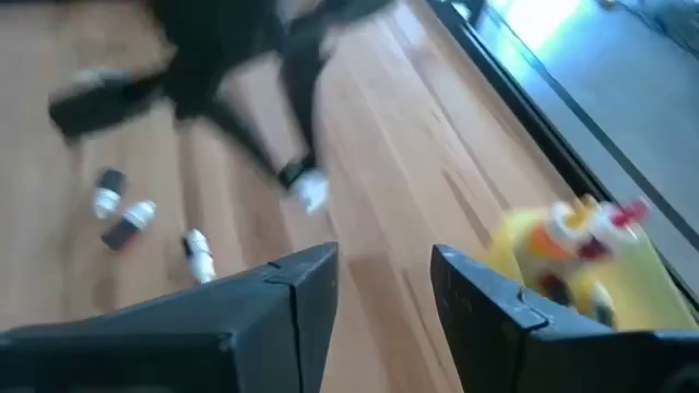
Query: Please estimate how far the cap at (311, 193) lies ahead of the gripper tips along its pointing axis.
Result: 119 mm.
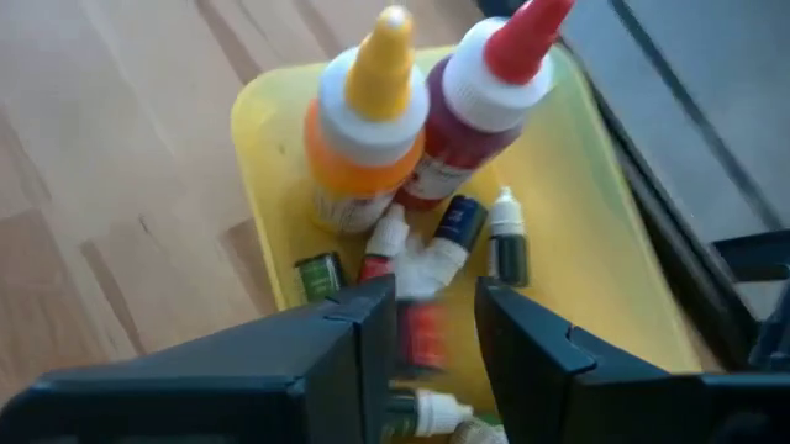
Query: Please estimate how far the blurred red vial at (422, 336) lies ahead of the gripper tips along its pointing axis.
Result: 40 mm.
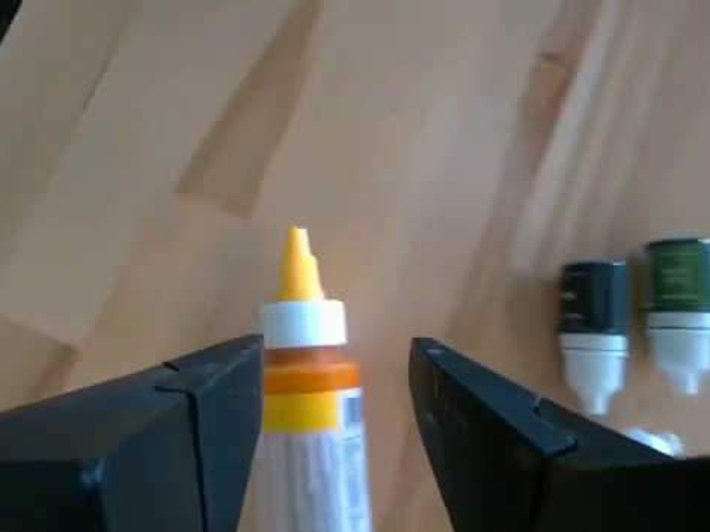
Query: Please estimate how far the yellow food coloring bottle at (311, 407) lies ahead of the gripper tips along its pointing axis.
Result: 20 mm.
